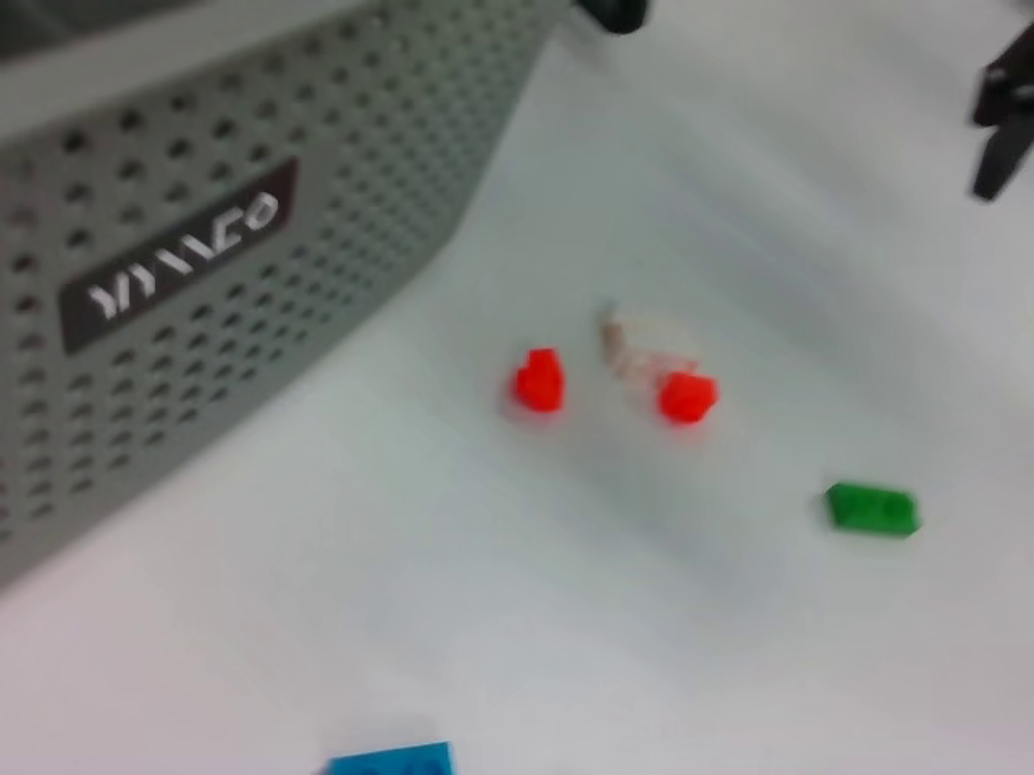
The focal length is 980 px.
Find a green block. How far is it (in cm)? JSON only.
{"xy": [870, 509], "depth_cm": 35.1}
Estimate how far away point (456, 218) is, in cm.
33.0
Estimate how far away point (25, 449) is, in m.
0.19
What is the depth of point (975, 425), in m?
0.41
